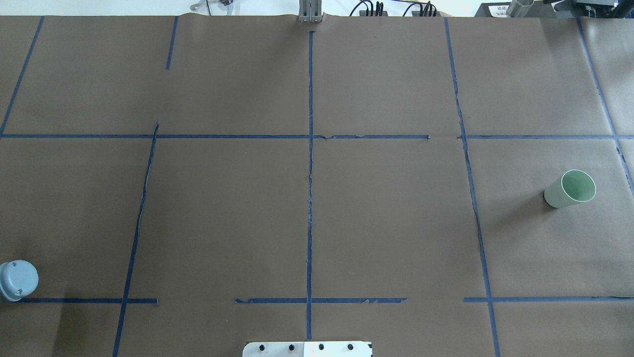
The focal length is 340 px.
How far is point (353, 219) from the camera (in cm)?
82.2
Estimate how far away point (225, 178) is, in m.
0.855
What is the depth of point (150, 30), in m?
1.021
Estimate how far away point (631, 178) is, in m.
0.861
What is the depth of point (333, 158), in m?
0.880
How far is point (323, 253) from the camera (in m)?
0.794
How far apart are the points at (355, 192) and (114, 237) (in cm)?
57.8
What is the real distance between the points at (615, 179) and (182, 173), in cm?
108.6
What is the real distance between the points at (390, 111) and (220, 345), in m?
0.697
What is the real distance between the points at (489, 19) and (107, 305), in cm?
127.2
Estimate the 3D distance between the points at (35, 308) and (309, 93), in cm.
80.3
